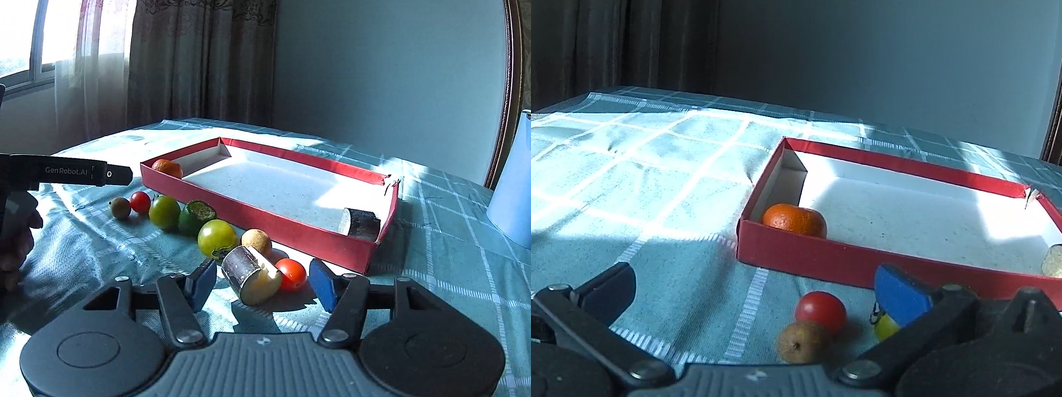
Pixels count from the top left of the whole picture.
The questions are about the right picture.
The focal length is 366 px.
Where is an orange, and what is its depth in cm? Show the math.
Pixel: (794, 221)
Endpoints: (764, 211), (826, 228)
Apparent size = √((826 - 764)² + (228 - 211)²) = 64 px
Real size ≈ 4.4 cm
Distance = focal length · real size / apparent size = 366 · 4.4 / 64 = 25.2 cm
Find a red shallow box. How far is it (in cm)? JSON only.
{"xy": [815, 254], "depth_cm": 22.4}
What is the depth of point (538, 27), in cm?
74.1
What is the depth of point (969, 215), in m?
0.338
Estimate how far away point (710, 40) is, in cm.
131.8
